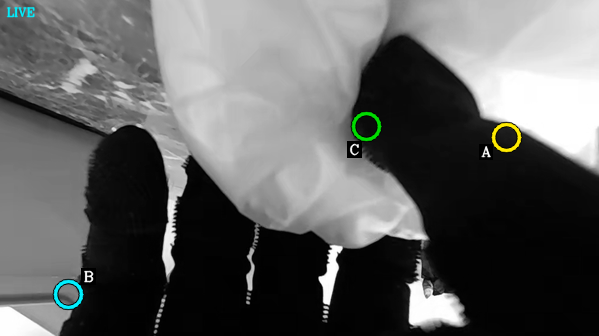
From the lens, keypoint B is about 6.0 inches away.
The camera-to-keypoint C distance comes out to 3.0 inches.
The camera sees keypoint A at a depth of 2.3 inches.
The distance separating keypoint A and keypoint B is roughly 7.7 inches.
